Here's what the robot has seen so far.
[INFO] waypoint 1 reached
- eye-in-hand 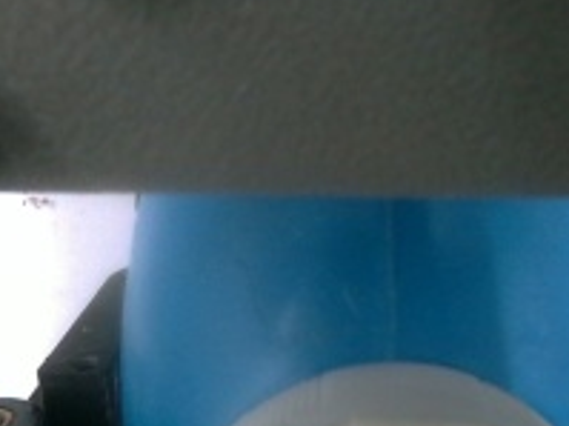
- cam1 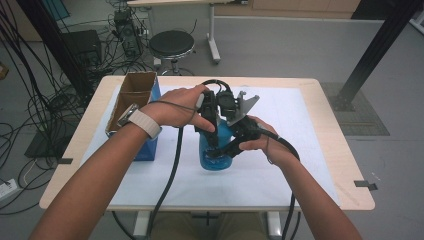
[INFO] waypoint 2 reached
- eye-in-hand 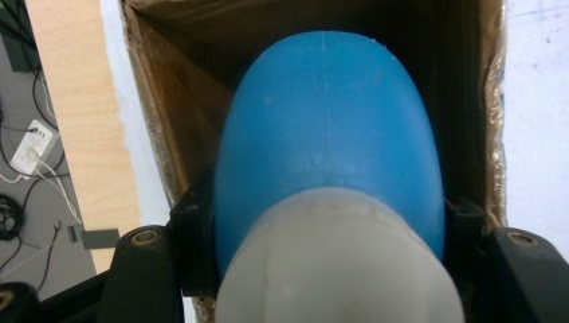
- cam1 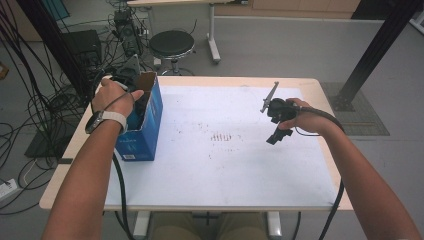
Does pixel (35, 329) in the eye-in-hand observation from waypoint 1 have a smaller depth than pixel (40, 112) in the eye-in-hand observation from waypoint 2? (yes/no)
yes
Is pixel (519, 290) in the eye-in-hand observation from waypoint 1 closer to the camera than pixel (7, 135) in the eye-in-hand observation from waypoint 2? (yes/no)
yes
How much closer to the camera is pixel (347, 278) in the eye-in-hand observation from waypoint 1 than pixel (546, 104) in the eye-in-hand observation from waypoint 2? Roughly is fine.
152 mm
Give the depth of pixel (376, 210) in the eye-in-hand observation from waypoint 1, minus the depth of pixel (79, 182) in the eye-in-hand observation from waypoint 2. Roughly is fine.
-237 mm
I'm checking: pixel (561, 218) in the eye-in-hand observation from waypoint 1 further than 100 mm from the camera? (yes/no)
no
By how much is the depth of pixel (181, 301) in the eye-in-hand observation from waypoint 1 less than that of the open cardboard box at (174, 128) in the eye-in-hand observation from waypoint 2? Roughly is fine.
21 mm
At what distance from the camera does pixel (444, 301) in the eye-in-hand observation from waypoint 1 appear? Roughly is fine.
around 68 mm
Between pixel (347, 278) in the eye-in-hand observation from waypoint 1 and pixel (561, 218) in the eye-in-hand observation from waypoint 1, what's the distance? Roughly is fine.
around 28 mm
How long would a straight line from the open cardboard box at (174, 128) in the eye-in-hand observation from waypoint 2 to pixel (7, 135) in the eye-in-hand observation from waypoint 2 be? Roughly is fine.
around 1376 mm
